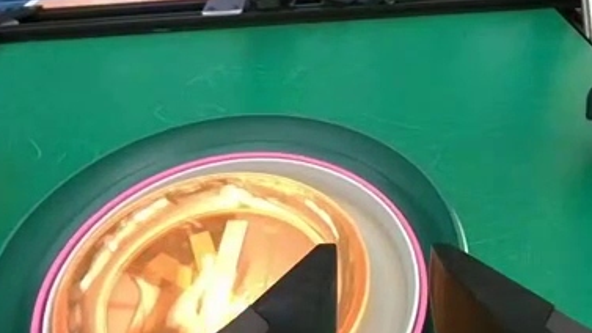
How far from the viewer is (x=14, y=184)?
0.419m

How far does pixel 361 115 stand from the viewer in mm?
448

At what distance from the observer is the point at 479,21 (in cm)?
58.5

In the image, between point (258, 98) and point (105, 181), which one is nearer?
point (105, 181)

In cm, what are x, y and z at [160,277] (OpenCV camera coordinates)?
(-7.3, 6.1, 28.3)

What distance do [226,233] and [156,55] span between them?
1.153ft

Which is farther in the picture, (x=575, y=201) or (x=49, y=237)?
(x=575, y=201)

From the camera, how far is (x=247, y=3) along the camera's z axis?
639mm

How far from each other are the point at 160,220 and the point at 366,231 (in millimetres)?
120

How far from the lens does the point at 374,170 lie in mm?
328

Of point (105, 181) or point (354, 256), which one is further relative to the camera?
point (105, 181)

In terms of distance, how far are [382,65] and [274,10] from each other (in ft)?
0.612

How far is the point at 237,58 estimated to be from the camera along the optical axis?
0.561 m

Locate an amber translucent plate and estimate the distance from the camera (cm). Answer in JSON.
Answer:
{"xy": [212, 263], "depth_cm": 28.8}

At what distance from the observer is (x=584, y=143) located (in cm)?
38.7

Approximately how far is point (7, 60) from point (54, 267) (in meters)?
0.430

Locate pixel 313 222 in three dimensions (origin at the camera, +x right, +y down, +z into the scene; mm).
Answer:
(11, 32, 296)

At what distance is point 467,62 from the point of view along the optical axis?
1.665 ft
